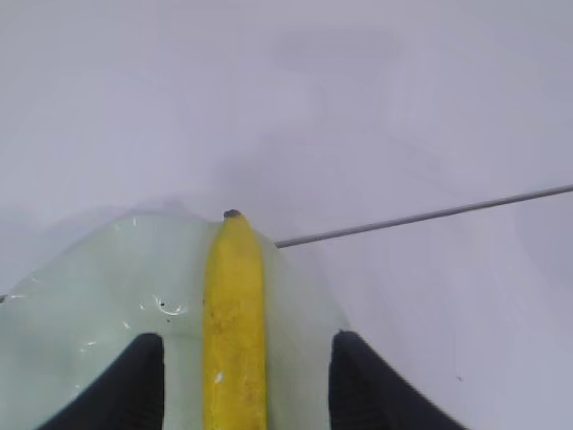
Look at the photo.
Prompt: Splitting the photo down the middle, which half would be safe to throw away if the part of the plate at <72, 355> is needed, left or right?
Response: Right

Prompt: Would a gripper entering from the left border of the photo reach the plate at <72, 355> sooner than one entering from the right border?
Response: Yes

